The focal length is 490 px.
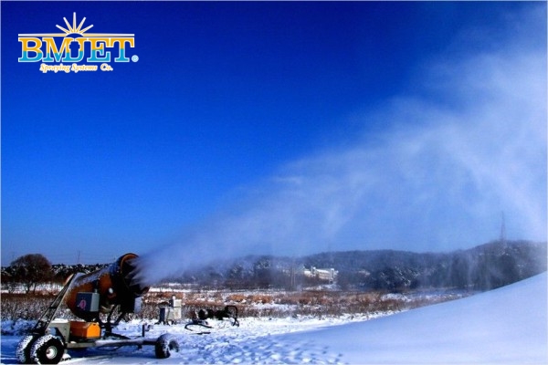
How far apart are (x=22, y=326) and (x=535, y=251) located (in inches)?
1118

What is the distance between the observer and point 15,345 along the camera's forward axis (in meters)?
12.5

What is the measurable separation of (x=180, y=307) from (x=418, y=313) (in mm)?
11035

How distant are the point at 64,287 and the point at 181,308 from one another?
412 inches

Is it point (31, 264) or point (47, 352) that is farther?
point (31, 264)

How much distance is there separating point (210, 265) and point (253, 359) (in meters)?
3.45

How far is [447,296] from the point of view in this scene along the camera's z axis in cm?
3238

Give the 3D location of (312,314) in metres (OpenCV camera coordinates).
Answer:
(2.00, 6.79, 25.25)

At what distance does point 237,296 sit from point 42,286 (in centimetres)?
1261

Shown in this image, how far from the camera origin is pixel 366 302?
3134 centimetres

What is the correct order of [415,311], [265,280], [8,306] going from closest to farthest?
[415,311] → [8,306] → [265,280]

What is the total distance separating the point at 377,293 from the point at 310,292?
17.3 feet

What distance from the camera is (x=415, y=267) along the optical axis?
4138 cm

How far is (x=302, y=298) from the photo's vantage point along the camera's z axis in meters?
31.8

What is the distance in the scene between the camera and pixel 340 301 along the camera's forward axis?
31766 mm

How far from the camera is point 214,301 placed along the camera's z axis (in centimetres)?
2936

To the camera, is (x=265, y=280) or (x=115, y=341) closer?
(x=115, y=341)

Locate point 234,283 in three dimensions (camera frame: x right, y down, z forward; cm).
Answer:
(-319, 811, 3941)

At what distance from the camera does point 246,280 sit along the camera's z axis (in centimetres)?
3856

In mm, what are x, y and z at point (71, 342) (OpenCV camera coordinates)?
(-4150, 3288, 10062)

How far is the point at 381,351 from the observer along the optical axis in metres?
9.06

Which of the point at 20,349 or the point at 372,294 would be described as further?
the point at 372,294

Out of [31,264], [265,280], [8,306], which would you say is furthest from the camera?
[265,280]
